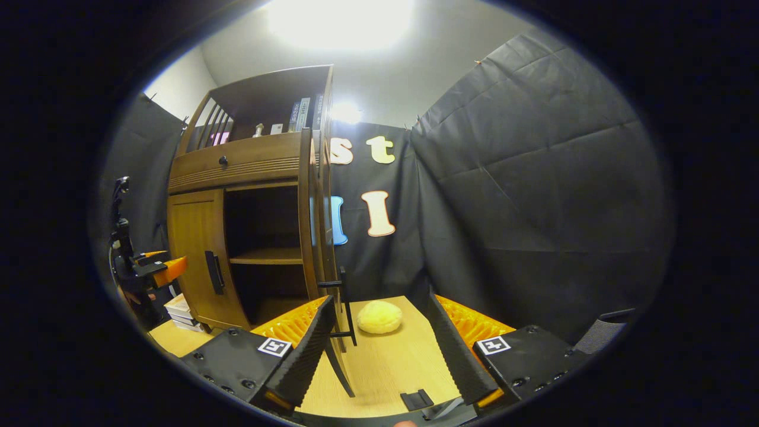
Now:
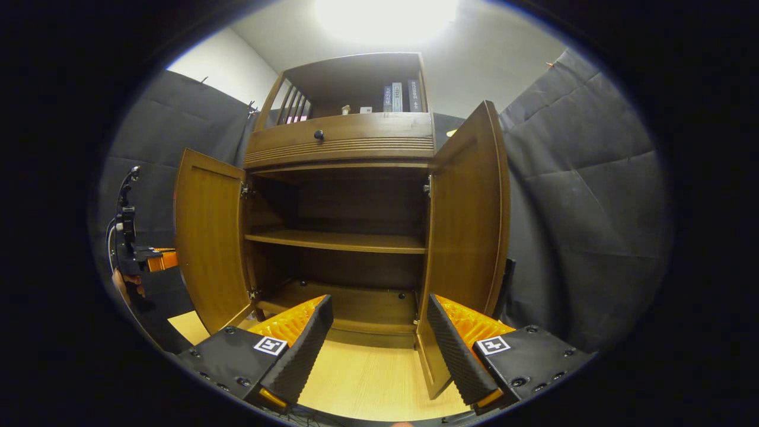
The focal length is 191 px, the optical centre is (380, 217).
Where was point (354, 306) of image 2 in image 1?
hidden
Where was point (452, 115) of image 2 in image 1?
[376, 123]
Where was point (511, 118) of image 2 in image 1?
[429, 122]
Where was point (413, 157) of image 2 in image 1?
[297, 175]
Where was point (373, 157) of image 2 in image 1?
[264, 178]
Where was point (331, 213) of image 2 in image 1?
[249, 229]
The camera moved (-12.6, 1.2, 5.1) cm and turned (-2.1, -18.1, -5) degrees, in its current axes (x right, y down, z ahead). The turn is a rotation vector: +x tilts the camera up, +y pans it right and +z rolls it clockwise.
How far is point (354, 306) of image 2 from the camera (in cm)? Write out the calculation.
Match in image 1: hidden, so can't triangulate
Estimated depth ≈ 58.6 cm
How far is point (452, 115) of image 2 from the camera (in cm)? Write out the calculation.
Match in image 1: (376, 123)
Lens distortion: too large to triangulate
Estimated depth ≈ 121.5 cm
